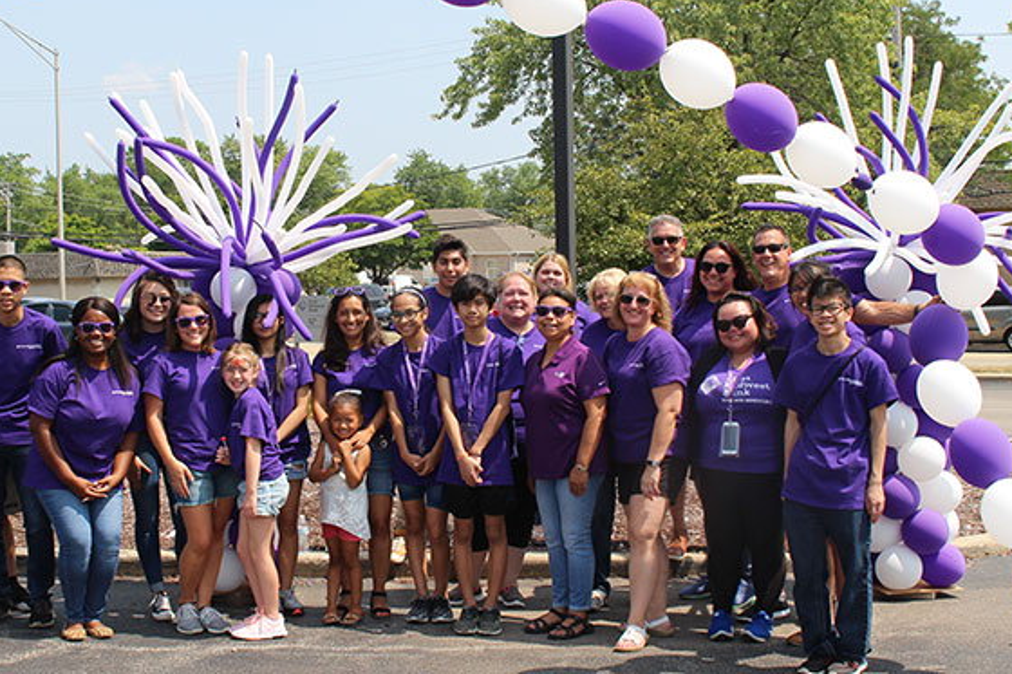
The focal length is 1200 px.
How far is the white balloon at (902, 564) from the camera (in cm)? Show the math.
Edge pixels: (874, 567), (923, 567)
Physical size ≈ 22.7 cm
Size in the image = 923 - 874 = 49 px
Distance = focal length × physical size / size in the image = 1200 × 22.7 / 49 = 555.9 cm
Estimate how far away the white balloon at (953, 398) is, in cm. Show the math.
Edge pixels: (949, 360), (949, 427)
Physical size ≈ 27.2 cm
Size in the image = 427 - 360 = 67 px
Distance = focal length × physical size / size in the image = 1200 × 27.2 / 67 = 487.2 cm
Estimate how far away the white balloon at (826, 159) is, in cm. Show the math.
Edge pixels: (784, 155), (859, 155)
Physical size ≈ 31.1 cm
Size in the image = 859 - 784 = 75 px
Distance = focal length × physical size / size in the image = 1200 × 31.1 / 75 = 497.6 cm
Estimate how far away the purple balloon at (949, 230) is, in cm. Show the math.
Edge pixels: (971, 210), (936, 261)
Physical size ≈ 24.0 cm
Size in the image = √((971 - 936)² + (261 - 210)²) = 62 px
Distance = focal length × physical size / size in the image = 1200 × 24.0 / 62 = 464.5 cm
